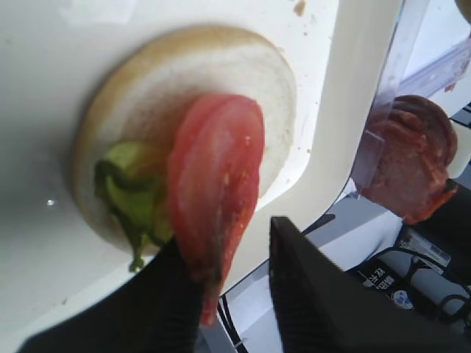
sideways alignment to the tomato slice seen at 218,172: left: 0.6 centimetres
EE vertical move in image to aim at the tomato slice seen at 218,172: up
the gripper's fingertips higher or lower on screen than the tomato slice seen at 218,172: lower
